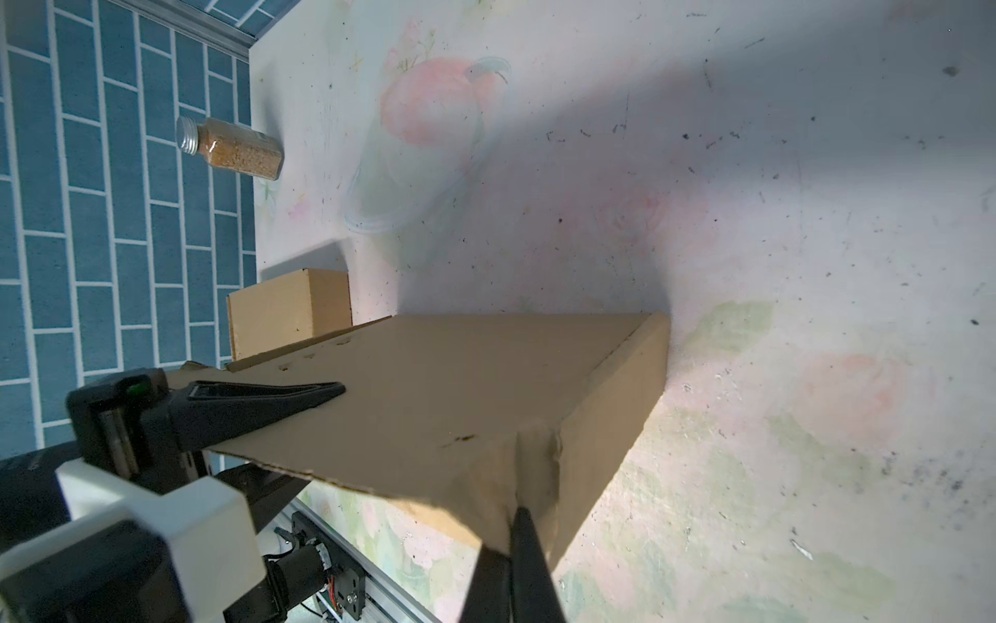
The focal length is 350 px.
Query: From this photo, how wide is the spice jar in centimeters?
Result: 6.0
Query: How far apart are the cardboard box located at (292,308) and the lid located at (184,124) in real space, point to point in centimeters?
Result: 27.5
